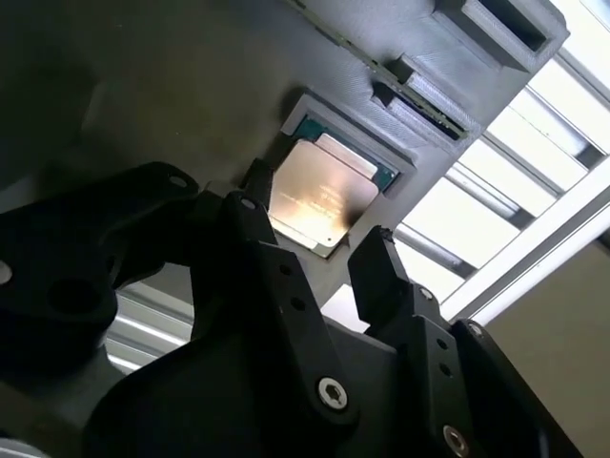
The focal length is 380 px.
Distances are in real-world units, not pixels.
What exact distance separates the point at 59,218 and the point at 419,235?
0.539 feet

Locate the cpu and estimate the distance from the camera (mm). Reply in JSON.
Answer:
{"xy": [320, 196], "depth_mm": 159}

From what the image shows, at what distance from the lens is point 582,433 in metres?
1.786

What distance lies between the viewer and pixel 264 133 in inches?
6.31

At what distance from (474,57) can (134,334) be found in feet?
0.764

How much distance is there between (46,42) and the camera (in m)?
0.141

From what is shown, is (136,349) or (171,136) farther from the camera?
(136,349)

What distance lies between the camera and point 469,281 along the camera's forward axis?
215mm

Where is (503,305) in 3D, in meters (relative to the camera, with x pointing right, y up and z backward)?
(0.119, -0.046, -0.222)

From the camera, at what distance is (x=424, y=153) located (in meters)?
0.164

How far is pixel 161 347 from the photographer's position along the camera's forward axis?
23.9 centimetres

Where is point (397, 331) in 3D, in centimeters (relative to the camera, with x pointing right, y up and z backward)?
(2.6, -2.9, -10.5)

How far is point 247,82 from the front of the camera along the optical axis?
0.150 metres

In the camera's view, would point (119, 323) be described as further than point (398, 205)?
Yes

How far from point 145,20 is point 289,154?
0.235ft

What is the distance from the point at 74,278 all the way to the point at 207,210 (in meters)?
0.054

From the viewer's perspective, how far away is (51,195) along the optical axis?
0.575 feet

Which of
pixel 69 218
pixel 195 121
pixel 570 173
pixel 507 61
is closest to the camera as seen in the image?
pixel 69 218
